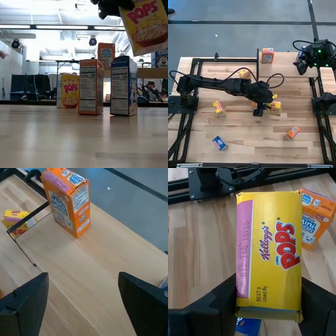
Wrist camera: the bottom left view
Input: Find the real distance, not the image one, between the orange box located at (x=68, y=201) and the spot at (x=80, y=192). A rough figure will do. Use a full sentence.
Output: From the orange box located at (x=68, y=201) to the spot at (x=80, y=192) it is 23 mm.
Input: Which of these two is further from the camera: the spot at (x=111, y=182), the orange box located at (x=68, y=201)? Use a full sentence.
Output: Of the spot at (x=111, y=182) and the orange box located at (x=68, y=201), the more distant from the viewpoint is the spot at (x=111, y=182).
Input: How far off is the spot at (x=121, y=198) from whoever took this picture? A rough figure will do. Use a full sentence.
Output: The scene depth at the spot at (x=121, y=198) is 1773 mm.
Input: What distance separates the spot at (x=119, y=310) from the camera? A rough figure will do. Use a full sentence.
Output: From the viewpoint of this photo, the spot at (x=119, y=310) is 260 mm away.
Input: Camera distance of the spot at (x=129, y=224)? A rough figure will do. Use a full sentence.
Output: The distance from the camera to the spot at (x=129, y=224) is 1601 mm.
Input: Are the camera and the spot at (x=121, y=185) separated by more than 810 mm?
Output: yes
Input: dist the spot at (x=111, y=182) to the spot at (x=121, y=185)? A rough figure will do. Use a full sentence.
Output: The spot at (x=111, y=182) and the spot at (x=121, y=185) are 124 mm apart.
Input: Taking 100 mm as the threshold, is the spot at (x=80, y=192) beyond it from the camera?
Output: yes
